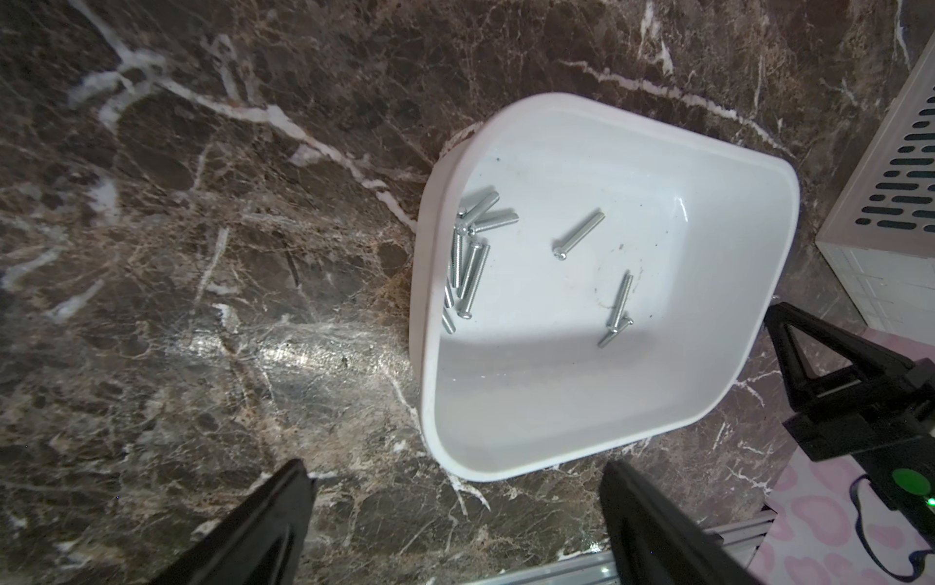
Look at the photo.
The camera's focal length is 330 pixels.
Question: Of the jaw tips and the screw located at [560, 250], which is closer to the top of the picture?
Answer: The screw located at [560, 250] is closer to the top edge than the jaw tips.

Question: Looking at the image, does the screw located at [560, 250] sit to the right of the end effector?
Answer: yes

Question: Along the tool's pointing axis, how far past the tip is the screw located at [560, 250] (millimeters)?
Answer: It's 142 mm.

